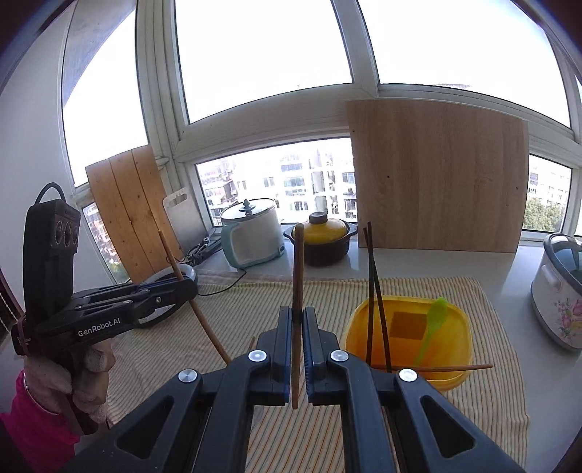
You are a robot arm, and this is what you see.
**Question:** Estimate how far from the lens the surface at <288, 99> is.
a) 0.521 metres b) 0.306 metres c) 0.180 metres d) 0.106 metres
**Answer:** a

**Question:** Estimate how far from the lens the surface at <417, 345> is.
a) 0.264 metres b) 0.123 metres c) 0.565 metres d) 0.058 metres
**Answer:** a

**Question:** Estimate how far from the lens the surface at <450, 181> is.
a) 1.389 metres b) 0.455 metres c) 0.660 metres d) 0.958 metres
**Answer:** b

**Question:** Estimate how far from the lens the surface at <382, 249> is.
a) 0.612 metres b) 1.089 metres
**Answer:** a

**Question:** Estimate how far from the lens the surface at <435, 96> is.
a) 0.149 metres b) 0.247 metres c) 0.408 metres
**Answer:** c

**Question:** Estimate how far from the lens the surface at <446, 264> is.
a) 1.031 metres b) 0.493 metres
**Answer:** b

